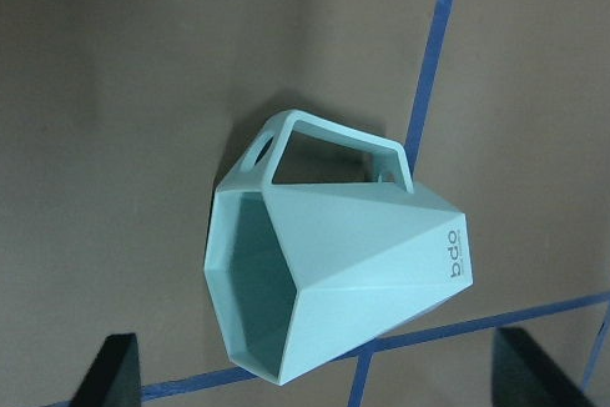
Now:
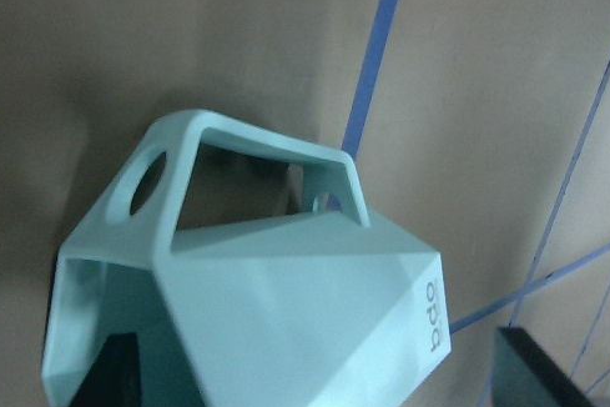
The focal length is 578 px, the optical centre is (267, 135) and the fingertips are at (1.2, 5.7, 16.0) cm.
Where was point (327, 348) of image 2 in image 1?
[363, 247]
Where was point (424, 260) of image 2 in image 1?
[449, 215]
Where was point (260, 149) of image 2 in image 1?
[334, 136]
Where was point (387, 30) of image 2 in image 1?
[436, 61]
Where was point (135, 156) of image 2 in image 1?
[258, 137]
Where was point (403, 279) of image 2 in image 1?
[428, 222]
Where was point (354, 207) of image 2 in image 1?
[403, 180]
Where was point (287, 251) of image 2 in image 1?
[345, 195]
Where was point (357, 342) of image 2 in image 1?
[384, 249]
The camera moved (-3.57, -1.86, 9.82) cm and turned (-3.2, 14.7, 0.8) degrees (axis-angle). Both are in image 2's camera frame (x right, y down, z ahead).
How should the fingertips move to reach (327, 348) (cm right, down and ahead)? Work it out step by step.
Match in image 1: (363, 247)
Lens distortion: small
With the camera's turn undone = (363, 247) rotated by (3.2, -14.7, -0.8) degrees = (215, 212)
Disparity in y = 212 − 348 = -136 px
Pixels from centre = 212 − 135 = 77 px
Depth = (focal length × move down − pixels from centre × move ahead) / disparity = (578 × (-1.86) − 77 × 9.82) / (-136) = (-1075.08 − 756.14) / (-136) = -1831.22 / (-136) = 13.5 cm
Right of the camera = (x − centre x) × depth / focal length = (327 − 267) × 13.5 / 578 = 1.4 cm
Down from the camera = (y − centre y) × depth / focal length = (348 − 135) × 13.5 / 578 = 5.0 cm
From the fingertips = (right, down, depth) − fingertips = (1.4, 5.0, 13.5) − (1.2, 5.7, 16.0) = (0.2, -0.7, -2.5) cm
Would the fingertips close on that exact spot? maybe
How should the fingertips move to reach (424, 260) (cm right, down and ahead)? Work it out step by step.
Match in image 1: (449, 215)
Lens distortion: small
With the camera's turn undone = (449, 215) rotated by (3.2, -14.7, -0.8) degrees = (295, 178)
Disparity in x = 295 − 424 = -129 px
Pixels from centre = 295 − 267 = 28 px
Depth = (focal length × move right − pixels from centre × move ahead) / disparity = (578 × (-3.57) − 28 × 9.82) / (-129) = (-2063.46 − 274.96) / (-129) = -2338.42 / (-129) = 18.1 cm
Right of the camera = (x − centre x) × depth / focal length = (424 − 267) × 18.1 / 578 = 4.9 cm
Down from the camera = (y − centre y) × depth / focal length = (260 − 135) × 18.1 / 578 = 3.9 cm
From the fingertips = (right, down, depth) − fingertips = (4.9, 3.9, 18.1) − (1.2, 5.7, 16.0) = (3.7, -1.8, 2.1) cm
Would the fingertips close on that exact spot? no
